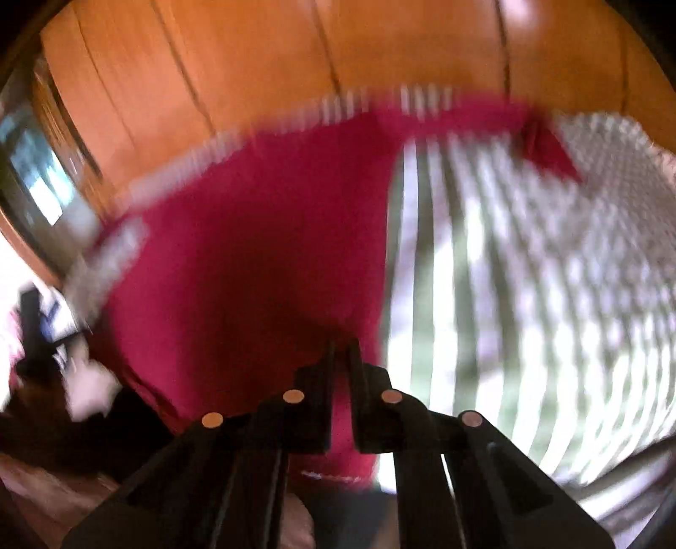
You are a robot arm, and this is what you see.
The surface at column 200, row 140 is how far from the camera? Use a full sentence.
The camera's distance to the surface at column 200, row 140 comes out to 61.6 cm.
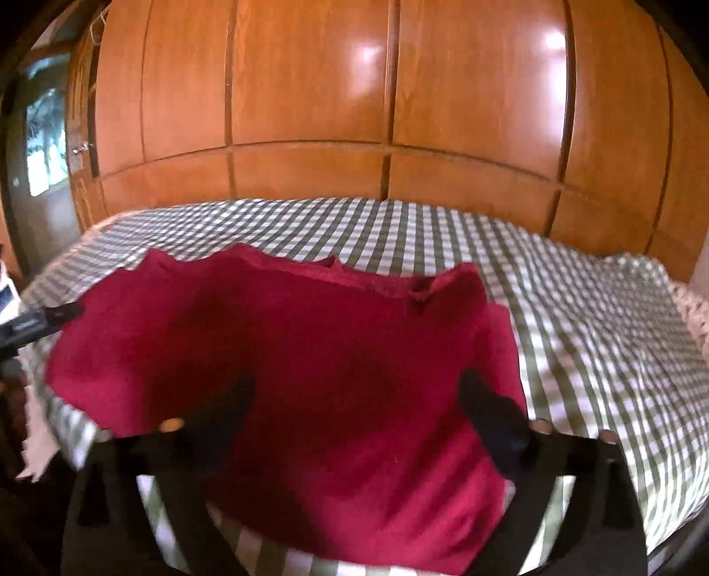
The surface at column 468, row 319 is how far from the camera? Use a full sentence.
The camera's distance to the surface at column 468, row 319 comes out to 20.0 cm.
